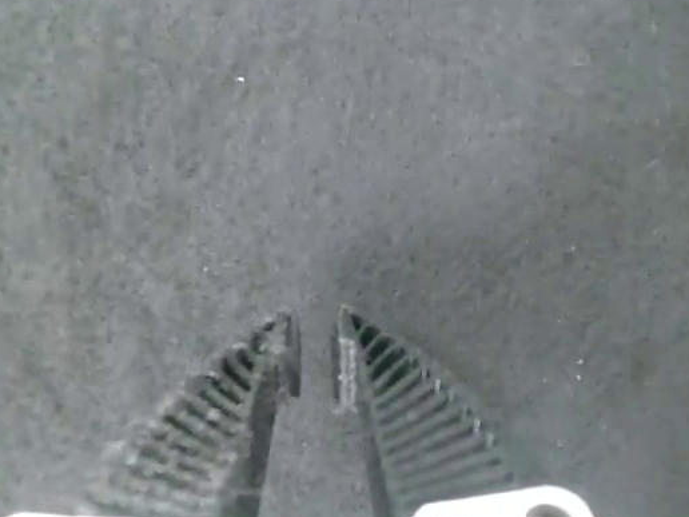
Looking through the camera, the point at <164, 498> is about 81 mm away.
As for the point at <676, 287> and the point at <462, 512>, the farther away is the point at <676, 287>.
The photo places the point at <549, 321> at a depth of 138 mm.
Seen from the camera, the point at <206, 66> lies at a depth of 132 mm.
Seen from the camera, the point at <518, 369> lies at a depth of 140 mm.
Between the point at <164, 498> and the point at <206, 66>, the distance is 90 mm.
